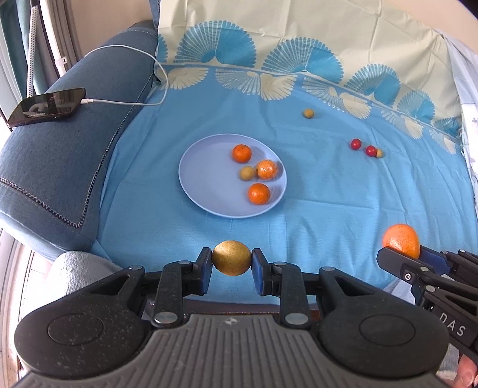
To make the phone as far from the camera as the yellow-brown round fruit at (x=231, y=256), which way would the phone need to move, toward the camera or away from the camera?
A: toward the camera
B: away from the camera
A
Split the photo with one vertical cut so the yellow-brown round fruit at (x=231, y=256) and the phone land in different parts: is the phone in the left or right part?
A: left
B: right
A
In a camera frame with z pointing forward, is the z-offset from the yellow-brown round fruit at (x=231, y=256) to the phone negative or positive?
A: negative
B: positive
B
Nudge the yellow-brown round fruit at (x=231, y=256) a little leftward in the picture: are the phone and the yellow-brown round fruit at (x=231, y=256) then further apart or closer together?
A: closer together
B: further apart
A
Would the blue cloth at (x=336, y=210) be on the left or right hand side of a person facing the camera head-on?
A: right
B: left
B
If you guide a person facing the camera toward the blue cloth at (x=336, y=210) by clock directions, with 12 straight ahead, is it closer to 3 o'clock or 9 o'clock?
A: 3 o'clock
B: 9 o'clock
B
